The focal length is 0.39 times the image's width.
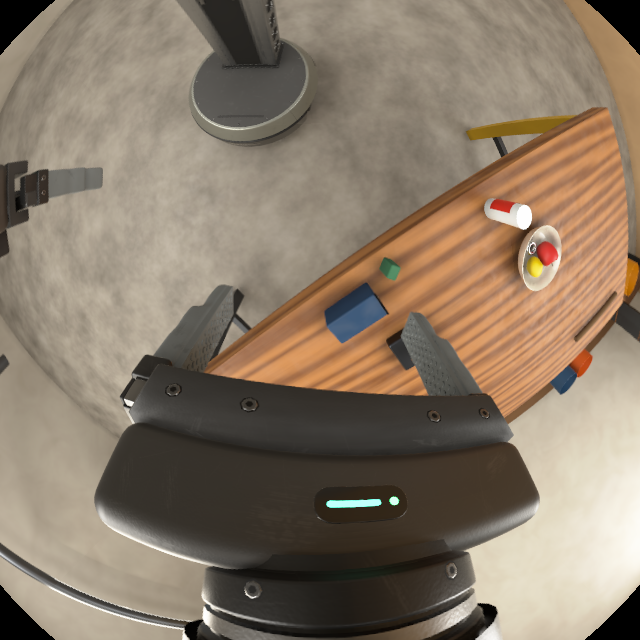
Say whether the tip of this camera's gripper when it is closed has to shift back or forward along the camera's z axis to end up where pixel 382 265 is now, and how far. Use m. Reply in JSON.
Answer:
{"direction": "forward", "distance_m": 0.277}

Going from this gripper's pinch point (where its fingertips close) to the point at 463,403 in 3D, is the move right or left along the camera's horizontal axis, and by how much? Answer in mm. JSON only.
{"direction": "right", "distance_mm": 44}

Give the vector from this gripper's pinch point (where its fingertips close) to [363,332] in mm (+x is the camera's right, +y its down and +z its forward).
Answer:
(88, 31, 359)

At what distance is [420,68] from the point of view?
2.480 ft

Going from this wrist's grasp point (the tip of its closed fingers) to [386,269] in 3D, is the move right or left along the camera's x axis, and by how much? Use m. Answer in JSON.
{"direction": "right", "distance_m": 0.111}

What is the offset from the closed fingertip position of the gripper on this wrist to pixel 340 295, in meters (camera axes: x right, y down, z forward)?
(0.037, -0.041, 0.314)

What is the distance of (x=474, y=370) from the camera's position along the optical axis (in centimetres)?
60.6

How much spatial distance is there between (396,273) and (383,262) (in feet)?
0.136

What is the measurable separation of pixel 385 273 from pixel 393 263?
0.073ft

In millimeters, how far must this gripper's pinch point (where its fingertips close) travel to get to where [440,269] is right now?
393

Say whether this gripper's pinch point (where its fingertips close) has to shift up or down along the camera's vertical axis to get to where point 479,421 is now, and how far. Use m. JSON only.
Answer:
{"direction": "down", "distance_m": 0.036}

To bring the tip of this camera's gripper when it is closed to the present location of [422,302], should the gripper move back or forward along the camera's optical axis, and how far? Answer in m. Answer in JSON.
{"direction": "forward", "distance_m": 0.333}

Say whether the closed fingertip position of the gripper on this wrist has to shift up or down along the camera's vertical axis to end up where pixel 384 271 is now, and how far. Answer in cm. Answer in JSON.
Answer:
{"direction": "up", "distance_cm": 7.9}

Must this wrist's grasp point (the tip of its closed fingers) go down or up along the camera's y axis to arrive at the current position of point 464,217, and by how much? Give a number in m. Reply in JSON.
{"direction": "up", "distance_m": 0.193}

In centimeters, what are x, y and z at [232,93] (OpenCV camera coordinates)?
(-34.0, -88.1, 64.7)

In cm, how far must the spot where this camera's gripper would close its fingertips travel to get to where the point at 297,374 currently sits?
42.8

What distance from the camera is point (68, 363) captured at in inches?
60.04

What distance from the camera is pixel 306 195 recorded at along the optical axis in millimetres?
1118

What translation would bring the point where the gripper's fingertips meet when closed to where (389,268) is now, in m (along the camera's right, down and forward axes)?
(0.114, -0.081, 0.246)

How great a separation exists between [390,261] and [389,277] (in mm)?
30
